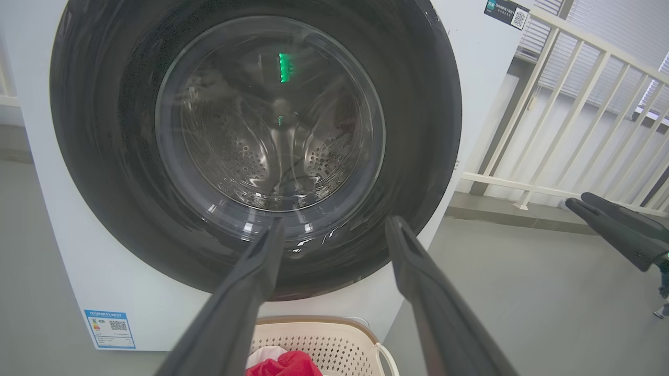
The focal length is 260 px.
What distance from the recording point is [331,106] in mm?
376

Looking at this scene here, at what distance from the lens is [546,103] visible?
1.49 m

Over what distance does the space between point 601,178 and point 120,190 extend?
8.810 ft

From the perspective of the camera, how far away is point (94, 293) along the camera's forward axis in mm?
415

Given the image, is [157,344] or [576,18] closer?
[157,344]

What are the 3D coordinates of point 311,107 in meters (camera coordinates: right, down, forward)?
(-0.035, -0.143, 0.379)

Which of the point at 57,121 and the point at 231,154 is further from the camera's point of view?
the point at 231,154

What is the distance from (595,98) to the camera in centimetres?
145.2

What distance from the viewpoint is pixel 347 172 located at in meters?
0.42

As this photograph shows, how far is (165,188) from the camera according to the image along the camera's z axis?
35.1cm

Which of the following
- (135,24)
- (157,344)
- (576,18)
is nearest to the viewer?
(135,24)

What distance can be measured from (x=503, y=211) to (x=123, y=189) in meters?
1.88

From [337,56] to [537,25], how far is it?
1.63 meters

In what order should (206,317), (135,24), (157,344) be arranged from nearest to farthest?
(206,317)
(135,24)
(157,344)

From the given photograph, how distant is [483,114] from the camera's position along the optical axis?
0.39 m

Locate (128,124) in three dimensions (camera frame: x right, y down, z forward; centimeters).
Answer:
(-25.3, -9.7, 30.1)

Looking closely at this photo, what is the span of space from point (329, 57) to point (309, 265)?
31.3cm

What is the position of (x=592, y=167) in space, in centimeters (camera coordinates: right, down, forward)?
(180.5, -25.5, 171.0)

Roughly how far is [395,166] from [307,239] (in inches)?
7.40

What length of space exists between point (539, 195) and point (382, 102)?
2.03 meters

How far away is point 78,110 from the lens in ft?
0.86

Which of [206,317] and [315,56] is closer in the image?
[206,317]

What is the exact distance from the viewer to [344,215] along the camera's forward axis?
17.25 inches
